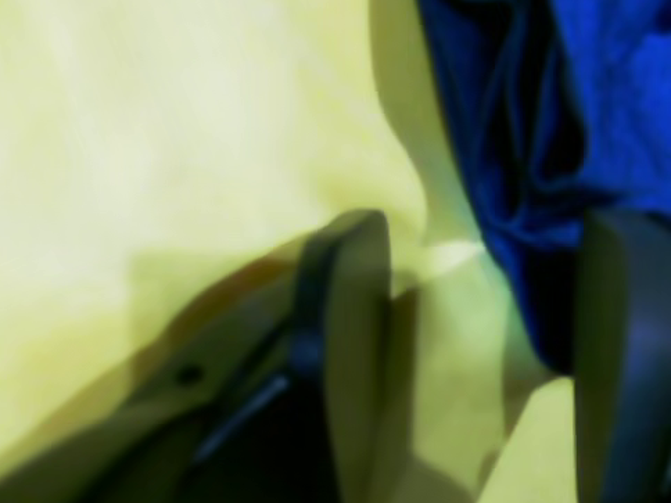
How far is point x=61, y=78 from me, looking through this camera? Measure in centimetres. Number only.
10.5

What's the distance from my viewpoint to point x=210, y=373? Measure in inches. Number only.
3.4

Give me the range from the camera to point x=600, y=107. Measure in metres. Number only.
0.132

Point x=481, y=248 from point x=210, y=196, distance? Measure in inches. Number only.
1.8

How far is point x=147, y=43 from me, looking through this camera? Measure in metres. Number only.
0.109

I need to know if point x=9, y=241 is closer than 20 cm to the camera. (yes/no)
yes

